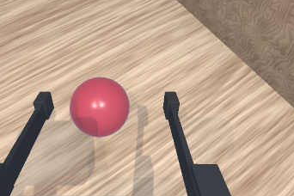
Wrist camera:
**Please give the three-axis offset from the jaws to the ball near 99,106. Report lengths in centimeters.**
Left by 1.1 cm; down by 2.3 cm; forward by 1.9 cm.

